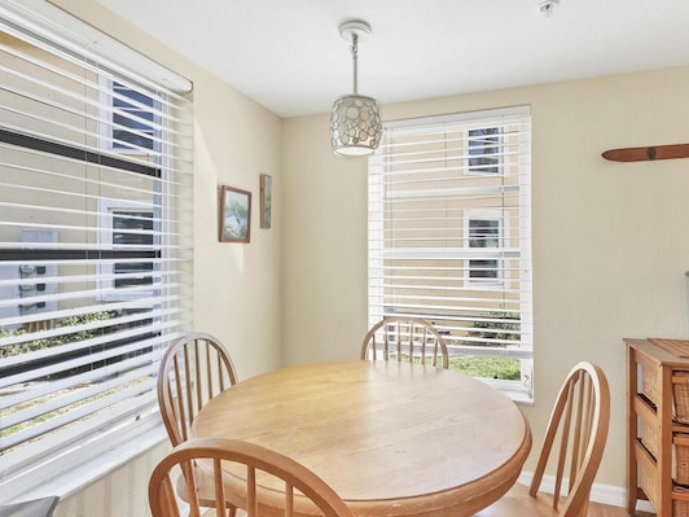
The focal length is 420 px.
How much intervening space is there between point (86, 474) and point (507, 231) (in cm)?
237

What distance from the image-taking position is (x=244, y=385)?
1.69 metres

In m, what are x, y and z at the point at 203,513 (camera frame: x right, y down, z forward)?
(-0.74, 1.34, 2.23)

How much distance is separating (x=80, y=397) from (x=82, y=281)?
0.45 metres

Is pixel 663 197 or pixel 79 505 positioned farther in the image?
pixel 663 197

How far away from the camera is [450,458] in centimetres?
106

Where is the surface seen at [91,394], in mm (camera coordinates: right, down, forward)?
(-1006, 541, 1699)

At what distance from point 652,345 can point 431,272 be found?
1.23 m

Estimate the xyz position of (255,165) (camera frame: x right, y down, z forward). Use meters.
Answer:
(-0.57, -0.61, 2.71)

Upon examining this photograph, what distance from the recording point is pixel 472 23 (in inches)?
68.9

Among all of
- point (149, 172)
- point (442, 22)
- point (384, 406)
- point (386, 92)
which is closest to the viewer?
point (384, 406)

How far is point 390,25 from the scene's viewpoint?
5.77ft

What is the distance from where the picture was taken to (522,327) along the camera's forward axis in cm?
248

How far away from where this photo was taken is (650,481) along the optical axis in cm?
193

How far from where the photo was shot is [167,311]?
2.08 m

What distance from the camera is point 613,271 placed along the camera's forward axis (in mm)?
2229

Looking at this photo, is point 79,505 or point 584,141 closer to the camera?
point 79,505

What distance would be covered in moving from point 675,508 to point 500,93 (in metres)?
2.24

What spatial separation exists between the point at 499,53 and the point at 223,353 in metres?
1.93

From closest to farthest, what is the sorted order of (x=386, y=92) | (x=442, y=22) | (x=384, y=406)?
(x=384, y=406), (x=442, y=22), (x=386, y=92)

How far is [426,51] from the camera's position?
6.55 ft

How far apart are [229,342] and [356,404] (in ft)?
4.03

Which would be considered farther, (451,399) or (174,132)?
(174,132)
